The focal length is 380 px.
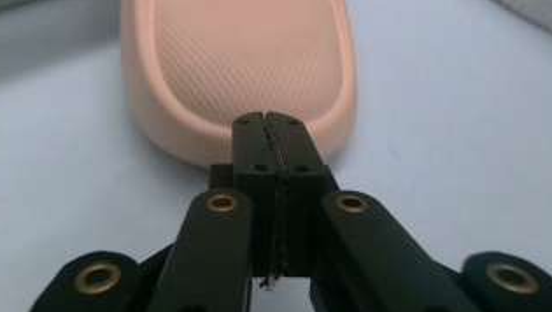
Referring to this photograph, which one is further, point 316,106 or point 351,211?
point 316,106

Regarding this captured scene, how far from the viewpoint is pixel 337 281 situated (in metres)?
0.07

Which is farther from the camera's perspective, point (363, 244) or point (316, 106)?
point (316, 106)

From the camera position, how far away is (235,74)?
121 millimetres

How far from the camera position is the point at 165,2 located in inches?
5.29

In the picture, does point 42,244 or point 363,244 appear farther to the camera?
point 42,244

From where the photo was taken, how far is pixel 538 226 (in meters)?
0.15

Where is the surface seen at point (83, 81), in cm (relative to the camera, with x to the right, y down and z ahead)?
(-8.0, -3.1, 15.1)

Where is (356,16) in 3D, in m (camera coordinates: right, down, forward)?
(0.041, -0.072, 0.199)

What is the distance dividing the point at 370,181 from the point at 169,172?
3.03 inches

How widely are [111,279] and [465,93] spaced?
0.576 feet

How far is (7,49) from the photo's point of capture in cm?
15.2

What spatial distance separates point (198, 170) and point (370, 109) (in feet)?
0.26

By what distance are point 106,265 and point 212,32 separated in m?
0.10

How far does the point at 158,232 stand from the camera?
0.13 m

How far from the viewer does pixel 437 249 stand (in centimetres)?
14.2

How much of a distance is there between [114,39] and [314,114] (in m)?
0.10

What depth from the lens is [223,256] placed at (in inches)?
2.38

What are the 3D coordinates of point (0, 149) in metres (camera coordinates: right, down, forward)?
(-0.101, -0.002, 0.130)

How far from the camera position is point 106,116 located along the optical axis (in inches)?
5.68

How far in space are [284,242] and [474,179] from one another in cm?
11.0

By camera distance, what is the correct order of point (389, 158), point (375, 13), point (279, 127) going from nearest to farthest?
point (279, 127)
point (389, 158)
point (375, 13)

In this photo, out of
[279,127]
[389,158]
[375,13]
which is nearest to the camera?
[279,127]
